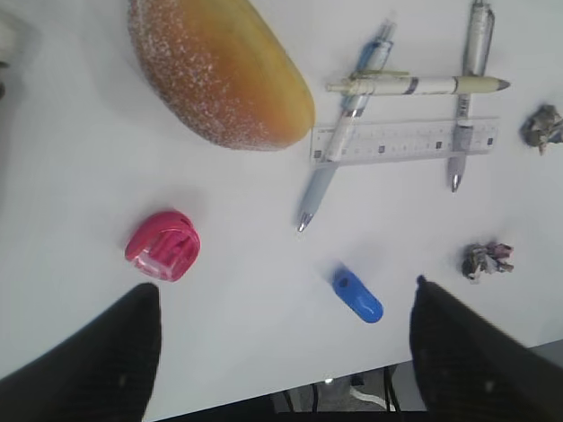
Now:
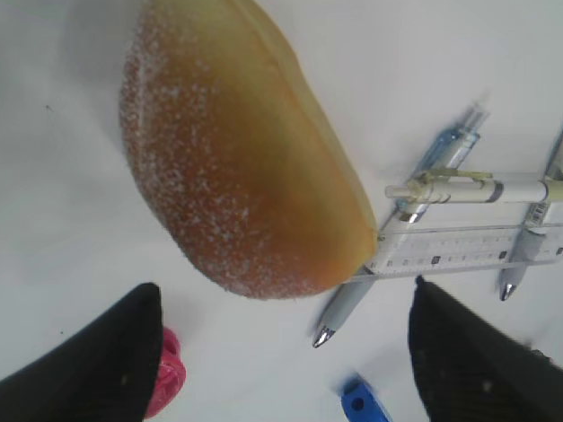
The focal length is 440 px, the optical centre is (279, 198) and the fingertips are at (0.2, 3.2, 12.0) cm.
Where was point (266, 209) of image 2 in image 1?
[223, 65]
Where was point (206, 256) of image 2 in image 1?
[191, 99]
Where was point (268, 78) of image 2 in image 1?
out of view
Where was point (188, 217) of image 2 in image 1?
[175, 72]
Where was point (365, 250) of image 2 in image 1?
[304, 110]
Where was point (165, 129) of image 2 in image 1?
[155, 17]
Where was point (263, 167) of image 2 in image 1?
[216, 34]
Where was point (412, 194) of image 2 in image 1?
[346, 88]
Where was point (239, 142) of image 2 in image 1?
[199, 19]
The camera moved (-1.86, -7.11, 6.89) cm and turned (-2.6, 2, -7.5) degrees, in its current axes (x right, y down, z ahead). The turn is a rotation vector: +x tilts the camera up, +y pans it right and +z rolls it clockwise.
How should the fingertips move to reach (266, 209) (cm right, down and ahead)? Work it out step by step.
In image 1: (223, 65)
Lens distortion: small
With the camera's turn undone = (223, 65) rotated by (2.6, -2, 7.5) degrees = (226, 35)
Parallax in y = 35 − 209 = -174 px
Pixels from centre = 35 − 198 = -163 px
Depth = (focal length × move down − pixels from centre × move ahead) ÷ parallax = (440 × (-7.11) − (-163) × 6.89) ÷ (-174) = (-3128.4 − (-1123.07)) ÷ (-174) = -2005.33 ÷ (-174) = 11.5 cm
Right of the camera = (x − centre x) × depth ÷ focal length = (266 − 279) × 11.5 ÷ 440 = -0.3 cm
Down from the camera = (y − centre y) × depth ÷ focal length = (209 − 198) × 11.5 ÷ 440 = 0.3 cm
Offset = (right, down, depth) − fingertips = (-0.3, 0.3, 11.5) − (0.2, 3.2, 12.0) = (-0.5, -2.9, -0.5) cm
If I closed now, would that point be between the fingertips? no
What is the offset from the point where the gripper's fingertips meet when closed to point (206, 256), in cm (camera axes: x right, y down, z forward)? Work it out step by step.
In image 1: (191, 99)
Lens distortion: small
With the camera's turn undone = (191, 99) rotated by (2.6, -2, 7.5) degrees = (189, 65)
Parallax in y = 65 − 256 = -191 px
Pixels from centre = 65 − 198 = -133 px
Depth = (focal length × move down − pixels from centre × move ahead) ÷ parallax = (440 × (-7.11) − (-133) × 6.89) ÷ (-191) = (-3128.4 − (-916.37)) ÷ (-191) = -2212.03 ÷ (-191) = 11.6 cm
Right of the camera = (x − centre x) × depth ÷ focal length = (206 − 279) × 11.6 ÷ 440 = -1.9 cm
Down from the camera = (y − centre y) × depth ÷ focal length = (256 − 198) × 11.6 ÷ 440 = 1.5 cm
Offset = (right, down, depth) − fingertips = (-1.9, 1.5, 11.6) − (0.2, 3.2, 12.0) = (-2.1, -1.7, -0.4) cm
If I closed now, would that point be between the fingertips? maybe
